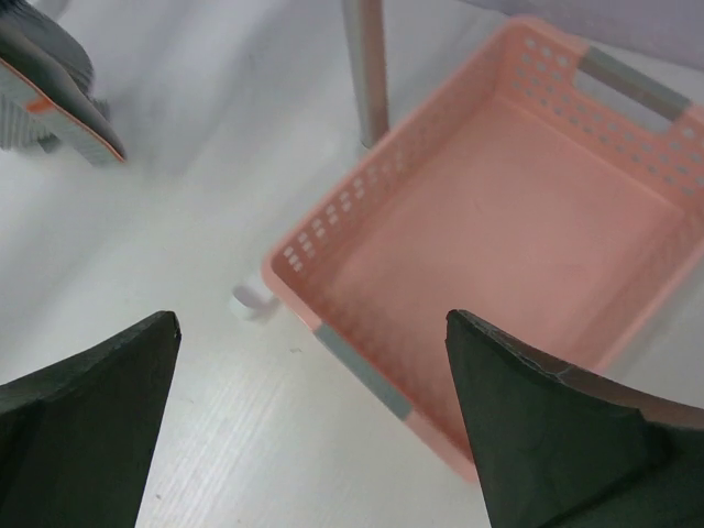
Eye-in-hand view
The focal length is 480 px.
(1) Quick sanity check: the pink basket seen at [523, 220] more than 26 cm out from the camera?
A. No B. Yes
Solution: B
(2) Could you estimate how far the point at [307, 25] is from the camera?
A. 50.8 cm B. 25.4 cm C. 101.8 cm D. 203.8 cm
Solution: A
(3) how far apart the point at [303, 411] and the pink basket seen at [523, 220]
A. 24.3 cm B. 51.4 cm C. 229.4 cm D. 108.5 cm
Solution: A
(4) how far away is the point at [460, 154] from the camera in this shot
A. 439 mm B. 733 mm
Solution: A
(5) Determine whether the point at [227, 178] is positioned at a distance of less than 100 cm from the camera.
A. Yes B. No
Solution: A
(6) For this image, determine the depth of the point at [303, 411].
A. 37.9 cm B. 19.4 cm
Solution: A
